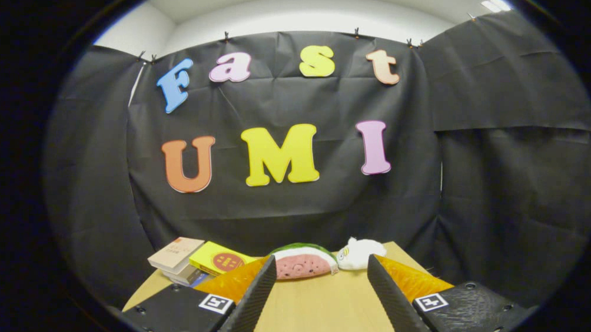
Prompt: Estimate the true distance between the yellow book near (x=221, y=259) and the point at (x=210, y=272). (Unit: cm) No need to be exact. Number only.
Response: 9

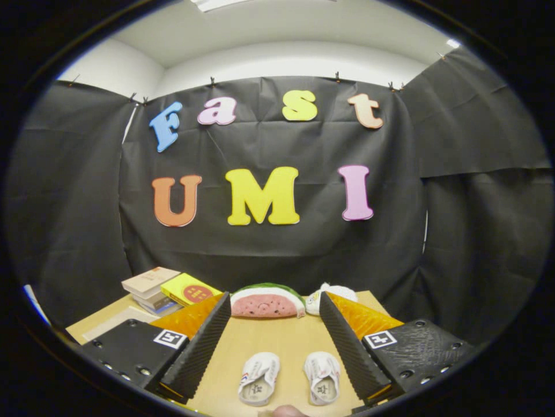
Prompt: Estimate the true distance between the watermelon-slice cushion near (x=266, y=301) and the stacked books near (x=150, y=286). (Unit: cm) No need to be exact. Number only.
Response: 49

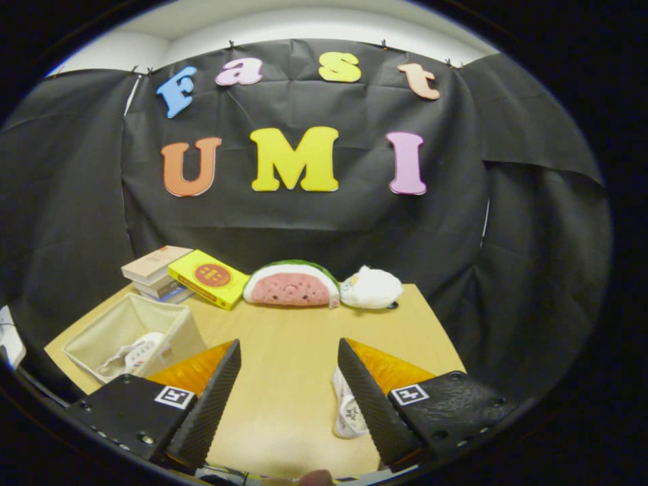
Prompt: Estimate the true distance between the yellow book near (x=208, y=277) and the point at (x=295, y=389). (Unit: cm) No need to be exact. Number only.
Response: 49

